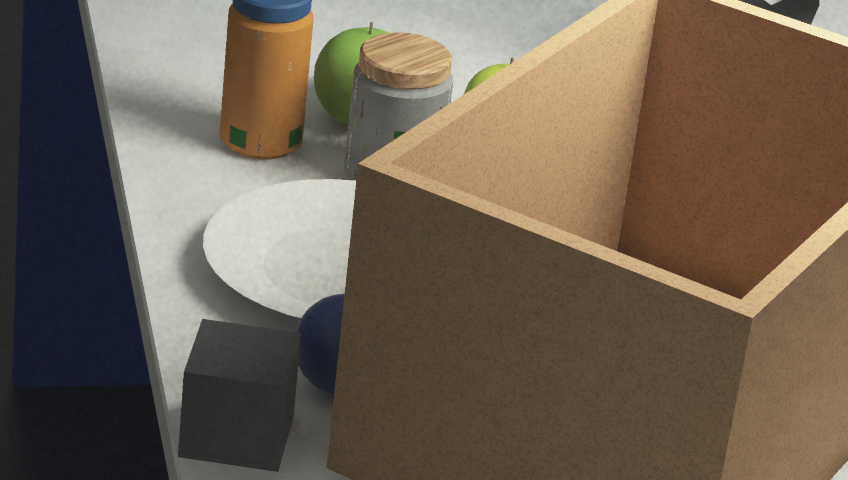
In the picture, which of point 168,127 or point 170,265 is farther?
point 168,127

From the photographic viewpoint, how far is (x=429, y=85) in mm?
1928

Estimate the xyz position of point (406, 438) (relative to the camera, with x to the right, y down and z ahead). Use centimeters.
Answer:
(-1.1, 12.2, 161.1)

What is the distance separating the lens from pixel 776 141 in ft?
5.97

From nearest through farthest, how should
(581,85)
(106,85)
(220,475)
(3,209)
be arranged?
(220,475) < (581,85) < (106,85) < (3,209)

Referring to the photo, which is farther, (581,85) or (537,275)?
(581,85)

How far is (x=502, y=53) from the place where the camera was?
2.21 meters

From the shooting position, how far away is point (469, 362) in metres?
1.56

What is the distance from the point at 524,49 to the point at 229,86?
13.24 inches

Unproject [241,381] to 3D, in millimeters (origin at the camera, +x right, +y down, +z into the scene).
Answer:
(-113, 87, 1618)

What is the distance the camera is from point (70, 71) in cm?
282.4

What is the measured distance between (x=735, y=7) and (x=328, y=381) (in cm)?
38.6

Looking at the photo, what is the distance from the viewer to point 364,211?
1.56 meters

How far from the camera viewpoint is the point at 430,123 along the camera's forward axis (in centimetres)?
160.2

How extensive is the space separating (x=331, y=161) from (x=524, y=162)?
317 mm

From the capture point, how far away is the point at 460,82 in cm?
215.2

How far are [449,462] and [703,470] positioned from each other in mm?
176
